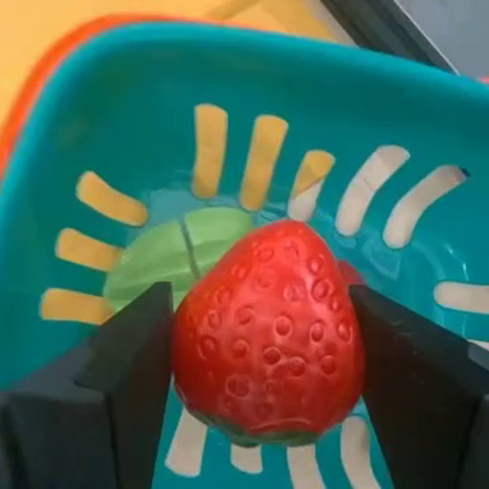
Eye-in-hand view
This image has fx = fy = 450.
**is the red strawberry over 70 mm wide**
No.

